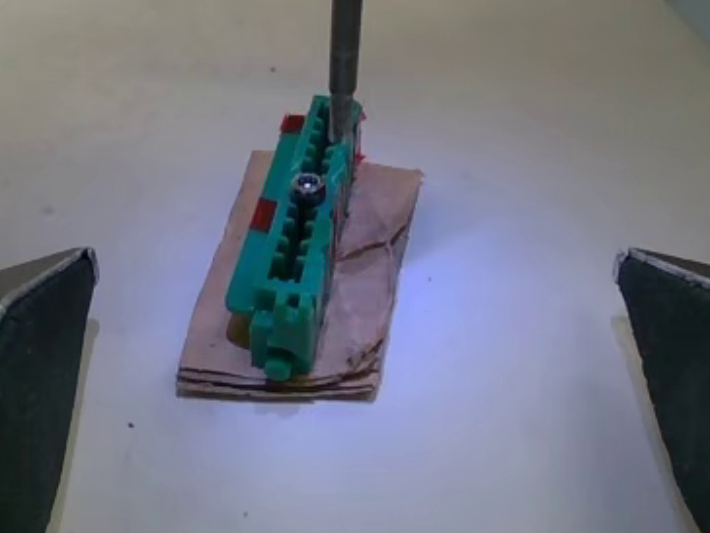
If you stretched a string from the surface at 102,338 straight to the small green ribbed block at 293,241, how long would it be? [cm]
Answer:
about 3.1cm
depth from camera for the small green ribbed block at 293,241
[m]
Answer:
about 0.105m
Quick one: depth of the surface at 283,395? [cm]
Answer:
about 10.3cm
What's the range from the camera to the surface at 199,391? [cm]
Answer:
about 10.3cm
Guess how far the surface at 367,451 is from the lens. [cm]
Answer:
about 9.7cm
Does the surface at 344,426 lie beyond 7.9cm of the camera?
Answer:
yep
